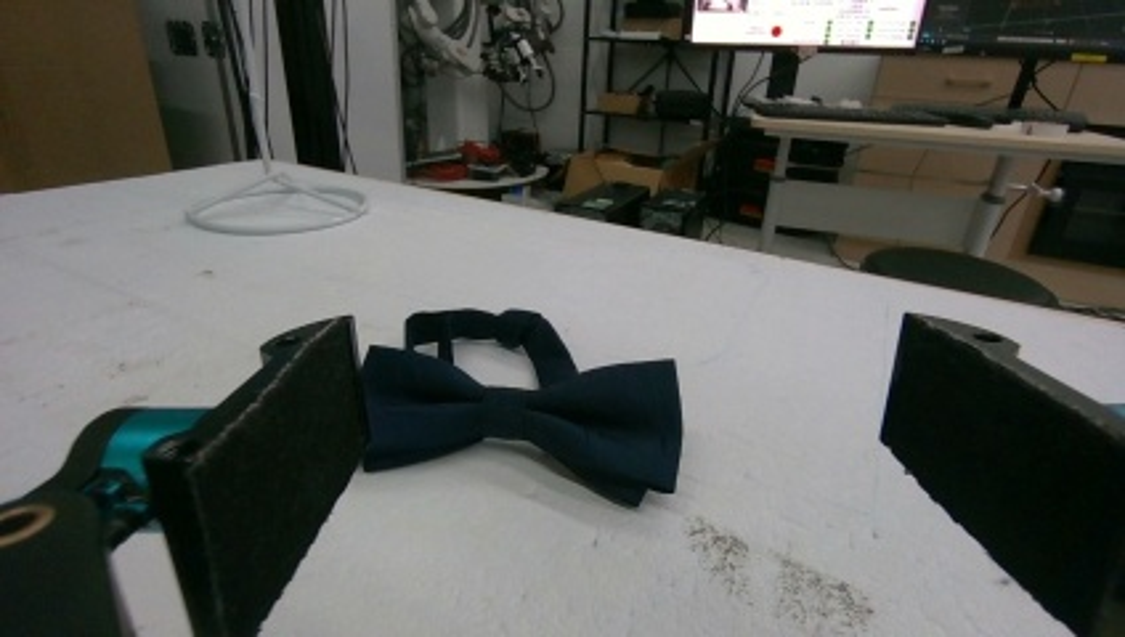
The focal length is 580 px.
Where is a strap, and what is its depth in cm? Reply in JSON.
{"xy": [518, 327], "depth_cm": 26.7}
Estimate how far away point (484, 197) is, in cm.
312.7
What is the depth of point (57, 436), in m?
0.203
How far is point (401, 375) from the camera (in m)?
0.211
